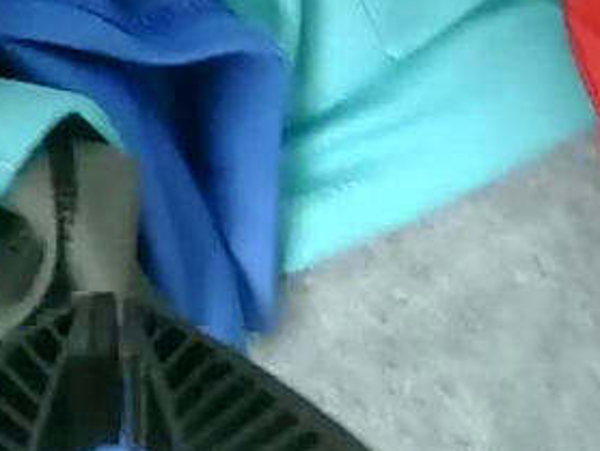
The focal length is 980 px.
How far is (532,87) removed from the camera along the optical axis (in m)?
0.234

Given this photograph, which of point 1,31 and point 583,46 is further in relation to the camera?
point 583,46

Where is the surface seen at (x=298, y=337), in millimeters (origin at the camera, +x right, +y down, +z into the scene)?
(-1, 28, 254)

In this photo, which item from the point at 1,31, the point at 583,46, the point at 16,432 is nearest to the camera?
the point at 16,432

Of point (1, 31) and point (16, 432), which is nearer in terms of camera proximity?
point (16, 432)

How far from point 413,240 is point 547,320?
0.040 m

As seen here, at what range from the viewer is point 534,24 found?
230 mm

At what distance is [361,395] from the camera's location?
0.263 m

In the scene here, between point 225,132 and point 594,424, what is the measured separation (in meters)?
0.128

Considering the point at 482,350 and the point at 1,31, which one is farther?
the point at 482,350

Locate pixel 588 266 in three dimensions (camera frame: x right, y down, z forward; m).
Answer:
(0.069, 0.009, 0.254)

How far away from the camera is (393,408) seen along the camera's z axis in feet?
0.870

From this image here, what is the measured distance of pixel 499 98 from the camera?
0.234 metres

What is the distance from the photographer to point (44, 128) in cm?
15.2

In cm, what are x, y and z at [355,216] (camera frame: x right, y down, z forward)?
(1.3, -0.2, 23.8)

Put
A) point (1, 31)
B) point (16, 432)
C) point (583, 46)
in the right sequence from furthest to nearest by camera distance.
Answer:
point (583, 46) > point (1, 31) > point (16, 432)

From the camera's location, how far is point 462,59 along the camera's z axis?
0.758 ft

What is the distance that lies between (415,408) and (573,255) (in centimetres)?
5.6

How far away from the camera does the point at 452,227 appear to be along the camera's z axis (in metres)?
0.247

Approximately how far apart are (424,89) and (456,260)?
0.146 ft

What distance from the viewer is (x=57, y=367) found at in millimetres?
114

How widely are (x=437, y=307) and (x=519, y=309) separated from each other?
2.0cm

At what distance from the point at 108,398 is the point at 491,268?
14.7 cm
